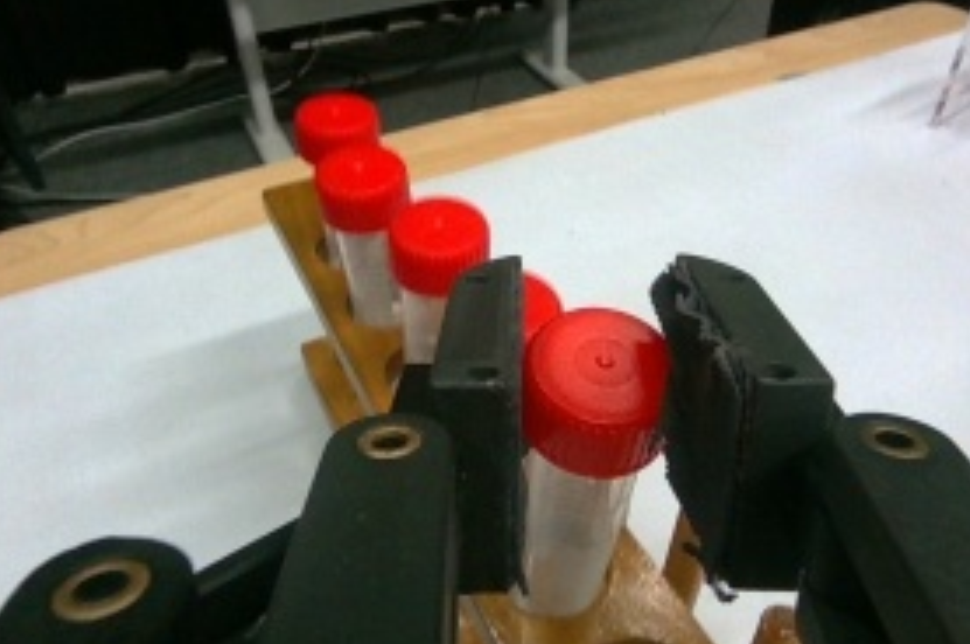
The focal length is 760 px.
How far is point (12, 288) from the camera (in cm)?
38.3
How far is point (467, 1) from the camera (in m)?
2.270
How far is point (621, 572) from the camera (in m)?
0.145
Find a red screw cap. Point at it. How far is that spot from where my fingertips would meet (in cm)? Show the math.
Where the fingertips would meet: pixel (590, 349), depth: about 11.4 cm
Red screw cap: pixel (362, 187), depth: about 16.4 cm
Forward = object depth - fingertip depth = 16.4 - 11.4 = 5.0 cm
Right of the fingertips: about -4.5 cm
Down from the fingertips: about -3.2 cm
Straight-line distance = sqrt(forward^2 + right^2 + down^2) = sqrt(5.0^2 + (-4.5)^2 + (-3.2)^2) = 7.4 cm
